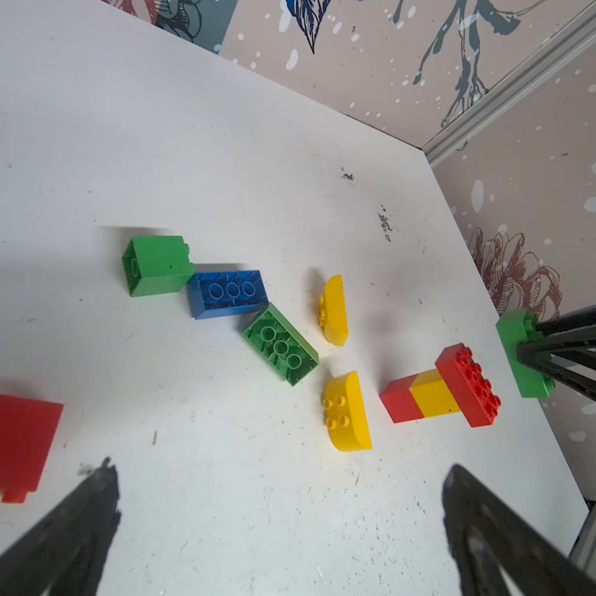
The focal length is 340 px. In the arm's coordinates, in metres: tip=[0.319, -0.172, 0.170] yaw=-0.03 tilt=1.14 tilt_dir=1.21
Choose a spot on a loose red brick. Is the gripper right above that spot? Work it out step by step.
Loose red brick: at (10, 447)
Going straight down, the gripper lands at: (131, 499)
Gap right in the picture ≈ -0.068 m
Gap up in the picture ≈ 0.018 m
Picture right, in the arm's axes = (cos(yaw), sin(yaw)) = (cos(-0.03), sin(-0.03)) = (1.000, -0.030)
Picture up, in the arm's axes = (-sin(yaw), cos(yaw)) = (0.030, 1.000)
Move = gap right × picture right + gap up × picture up = -0.068 × (1.000, -0.030) + 0.018 × (0.030, 1.000) = (-0.067, 0.020) m
New position = tip + move = (0.319, -0.172) + (-0.067, 0.020) = (0.252, -0.152) m
Length of the move = √((-0.067)² + 0.020²) = 0.070 m
Lined up (within 0.02 m)? 0.070 ≥ 0.02, so no
